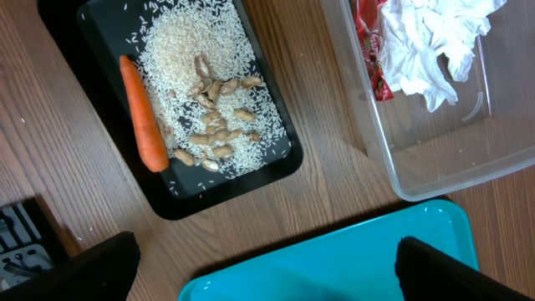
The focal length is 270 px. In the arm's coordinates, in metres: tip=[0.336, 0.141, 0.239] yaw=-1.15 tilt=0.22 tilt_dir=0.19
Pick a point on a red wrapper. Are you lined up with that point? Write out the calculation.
Red wrapper: at (369, 30)
Spot straight below the gripper: (258, 131)
Gap right in the picture: about 0.110 m
Gap up in the picture: about 0.111 m
Picture right, in the arm's axes = (cos(yaw), sin(yaw)) = (cos(-1.15), sin(-1.15)) = (0.408, -0.913)
Picture up, in the arm's axes = (-sin(yaw), cos(yaw)) = (0.913, 0.408)
Move = gap right * picture right + gap up * picture up = 0.110 * (0.408, -0.913) + 0.111 * (0.913, 0.408) = (0.146, -0.055) m
Goal = tip + move = (0.336, 0.141) + (0.146, -0.055) = (0.482, 0.086) m
Distance to move = sqrt(0.146^2 + (-0.055)^2) = 0.156 m
Lined up (within 0.02 m)? 0.156 >= 0.02, so no
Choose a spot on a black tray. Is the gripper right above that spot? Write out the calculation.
Black tray: at (94, 63)
Spot straight below the gripper: (258, 131)
Gap right in the picture: about -0.185 m
Gap up in the picture: about 0.077 m
Picture right, in the arm's axes = (cos(yaw), sin(yaw)) = (cos(-1.15), sin(-1.15)) = (0.408, -0.913)
Picture up, in the arm's axes = (-sin(yaw), cos(yaw)) = (0.913, 0.408)
Move = gap right * picture right + gap up * picture up = -0.185 * (0.408, -0.913) + 0.077 * (0.913, 0.408) = (-0.005, 0.200) m
Goal = tip + move = (0.336, 0.141) + (-0.005, 0.200) = (0.331, 0.341) m
Distance to move = sqrt((-0.005)^2 + 0.200^2) = 0.200 m
Lined up (within 0.02 m)? 0.200 >= 0.02, so no
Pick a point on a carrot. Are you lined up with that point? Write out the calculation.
Carrot: at (151, 145)
Spot straight below the gripper: (258, 131)
Gap right in the picture: about -0.121 m
Gap up in the picture: about -0.014 m
Picture right, in the arm's axes = (cos(yaw), sin(yaw)) = (cos(-1.15), sin(-1.15)) = (0.408, -0.913)
Picture up, in the arm's axes = (-sin(yaw), cos(yaw)) = (0.913, 0.408)
Move = gap right * picture right + gap up * picture up = -0.121 * (0.408, -0.913) + (-0.014) * (0.913, 0.408) = (-0.062, 0.105) m
Goal = tip + move = (0.336, 0.141) + (-0.062, 0.105) = (0.274, 0.246) m
Distance to move = sqrt((-0.062)^2 + 0.105^2) = 0.122 m
Lined up (within 0.02 m)? 0.122 >= 0.02, so no
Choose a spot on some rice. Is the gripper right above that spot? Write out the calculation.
Rice: at (196, 28)
Spot straight below the gripper: (258, 131)
Gap right in the picture: about -0.069 m
Gap up in the picture: about 0.115 m
Picture right, in the arm's axes = (cos(yaw), sin(yaw)) = (cos(-1.15), sin(-1.15)) = (0.408, -0.913)
Picture up, in the arm's axes = (-sin(yaw), cos(yaw)) = (0.913, 0.408)
Move = gap right * picture right + gap up * picture up = -0.069 * (0.408, -0.913) + 0.115 * (0.913, 0.408) = (0.077, 0.110) m
Goal = tip + move = (0.336, 0.141) + (0.077, 0.110) = (0.413, 0.251) m
Distance to move = sqrt(0.077^2 + 0.110^2) = 0.134 m
Lined up (within 0.02 m)? 0.134 >= 0.02, so no
